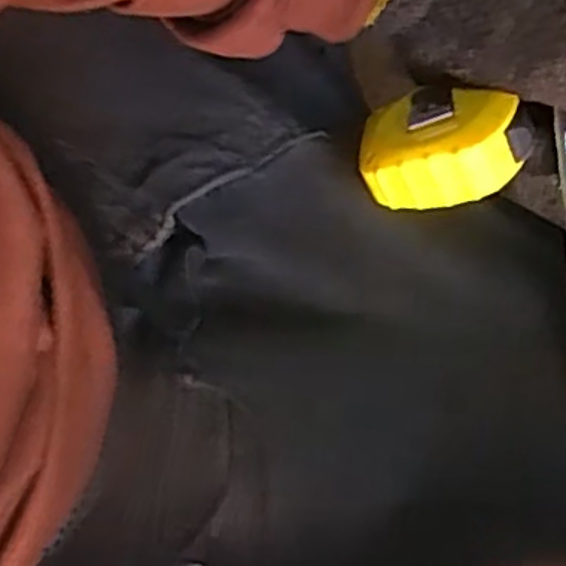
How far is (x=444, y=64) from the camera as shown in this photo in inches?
13.60

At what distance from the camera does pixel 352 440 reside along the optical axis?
1.185ft

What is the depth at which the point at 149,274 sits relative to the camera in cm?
40.4

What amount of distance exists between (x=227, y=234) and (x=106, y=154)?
0.228 ft

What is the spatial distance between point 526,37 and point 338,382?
0.161 metres

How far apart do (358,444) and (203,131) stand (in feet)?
0.488

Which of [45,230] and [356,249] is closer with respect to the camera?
[45,230]

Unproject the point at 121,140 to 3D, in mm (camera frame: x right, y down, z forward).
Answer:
(-71, -65, 399)

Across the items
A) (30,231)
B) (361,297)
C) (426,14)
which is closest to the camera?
(30,231)

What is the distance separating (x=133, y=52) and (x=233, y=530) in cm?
20.5

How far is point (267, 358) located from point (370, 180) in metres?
0.087

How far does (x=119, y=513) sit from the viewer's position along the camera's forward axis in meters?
0.370

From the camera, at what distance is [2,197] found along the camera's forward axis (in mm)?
297

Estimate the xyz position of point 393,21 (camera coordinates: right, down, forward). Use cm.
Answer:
(4.6, -10.9, 35.1)

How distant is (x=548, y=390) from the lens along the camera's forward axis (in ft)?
1.153

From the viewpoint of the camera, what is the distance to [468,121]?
333mm

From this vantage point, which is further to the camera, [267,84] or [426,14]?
[267,84]

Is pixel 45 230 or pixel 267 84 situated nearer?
pixel 45 230

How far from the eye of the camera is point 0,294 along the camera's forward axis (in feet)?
0.971

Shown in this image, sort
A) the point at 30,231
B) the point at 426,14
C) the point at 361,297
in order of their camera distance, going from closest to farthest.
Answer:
1. the point at 30,231
2. the point at 426,14
3. the point at 361,297

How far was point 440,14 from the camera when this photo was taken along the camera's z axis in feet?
1.095

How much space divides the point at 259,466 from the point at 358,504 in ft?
0.139

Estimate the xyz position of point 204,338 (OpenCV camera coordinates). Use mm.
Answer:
(-32, 23, 377)
